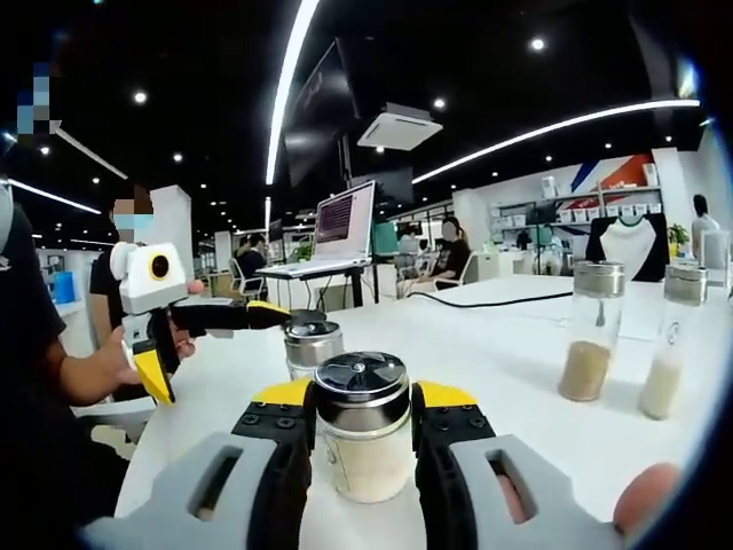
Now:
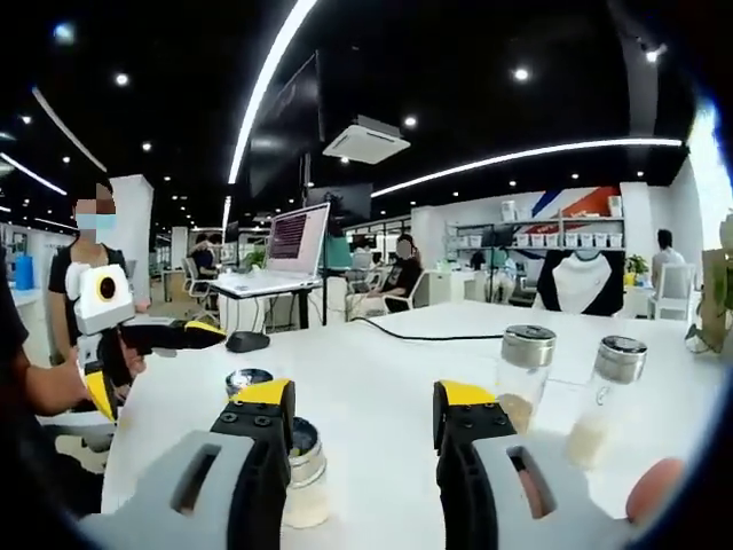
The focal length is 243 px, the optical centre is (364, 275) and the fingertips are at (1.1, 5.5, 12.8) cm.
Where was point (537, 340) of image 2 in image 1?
[608, 265]
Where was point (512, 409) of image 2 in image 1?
[585, 357]
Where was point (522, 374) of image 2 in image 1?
[593, 321]
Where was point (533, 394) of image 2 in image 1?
[608, 337]
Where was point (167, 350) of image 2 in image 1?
[224, 330]
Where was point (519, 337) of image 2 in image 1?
[590, 264]
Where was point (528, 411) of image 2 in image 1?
[605, 356]
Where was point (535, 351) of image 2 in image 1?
[607, 277]
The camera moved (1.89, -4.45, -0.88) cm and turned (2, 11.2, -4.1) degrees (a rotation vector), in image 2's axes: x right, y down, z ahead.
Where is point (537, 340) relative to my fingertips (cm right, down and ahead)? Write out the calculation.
Same point in image 1: (608, 265)
Lens distortion: too large to triangulate
Depth ≈ 15.7 cm
Right of the camera ≈ 14.3 cm
Down from the camera ≈ 5.4 cm
From the fingertips = (right, down, depth) - fingertips = (14.3, 5.4, 15.7) - (1.1, 5.5, 12.8) = (13.2, -0.1, 2.9) cm
Between the fingers? no
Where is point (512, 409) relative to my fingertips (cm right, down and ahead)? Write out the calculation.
Same point in image 1: (585, 357)
Lens distortion: too large to triangulate
Depth ≈ 16.5 cm
Right of the camera ≈ 13.5 cm
Down from the camera ≈ 12.3 cm
From the fingertips = (right, down, depth) - fingertips = (13.5, 12.3, 16.5) - (1.1, 5.5, 12.8) = (12.4, 6.8, 3.7) cm
Between the fingers? no
